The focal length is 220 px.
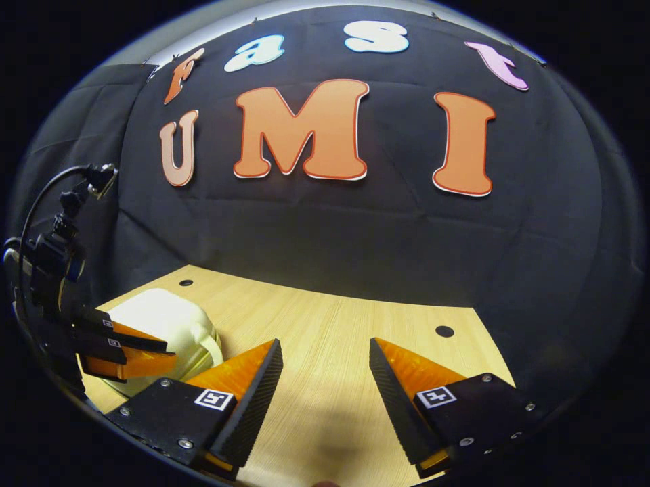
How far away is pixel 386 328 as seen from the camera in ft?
1.74

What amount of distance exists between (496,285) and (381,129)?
0.59m

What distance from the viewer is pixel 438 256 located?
0.53 metres

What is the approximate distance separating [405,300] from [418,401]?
0.60 metres

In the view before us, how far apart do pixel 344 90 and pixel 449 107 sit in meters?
0.27

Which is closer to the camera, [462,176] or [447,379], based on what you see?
[447,379]

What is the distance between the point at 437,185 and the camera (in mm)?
463

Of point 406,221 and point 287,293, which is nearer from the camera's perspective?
point 406,221

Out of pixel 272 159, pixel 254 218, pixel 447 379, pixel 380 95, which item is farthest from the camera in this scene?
pixel 254 218

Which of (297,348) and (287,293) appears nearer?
(297,348)

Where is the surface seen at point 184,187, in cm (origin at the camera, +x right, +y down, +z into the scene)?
(-52.6, -24.3, 66.9)

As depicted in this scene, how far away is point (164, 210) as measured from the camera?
2.421 feet

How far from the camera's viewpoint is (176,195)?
2.269ft

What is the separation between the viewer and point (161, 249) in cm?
80.7

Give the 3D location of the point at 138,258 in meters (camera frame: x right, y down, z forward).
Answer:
(-0.930, 0.077, 0.784)

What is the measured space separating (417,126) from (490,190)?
255 millimetres

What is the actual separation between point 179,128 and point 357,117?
657 mm

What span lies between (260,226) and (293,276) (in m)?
0.21

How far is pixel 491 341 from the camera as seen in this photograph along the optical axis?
421 millimetres

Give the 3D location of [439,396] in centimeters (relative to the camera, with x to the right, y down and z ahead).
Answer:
(5.0, 7.4, 6.1)

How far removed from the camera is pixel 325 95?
0.44 metres

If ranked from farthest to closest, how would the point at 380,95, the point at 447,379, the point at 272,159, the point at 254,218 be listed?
the point at 254,218, the point at 272,159, the point at 380,95, the point at 447,379

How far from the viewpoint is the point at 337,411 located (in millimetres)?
280
